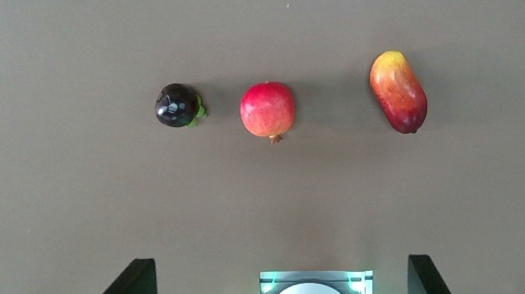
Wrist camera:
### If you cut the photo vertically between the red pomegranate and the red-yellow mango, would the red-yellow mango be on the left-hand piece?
No.

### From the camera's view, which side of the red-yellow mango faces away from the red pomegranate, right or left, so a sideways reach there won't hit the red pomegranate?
Right.

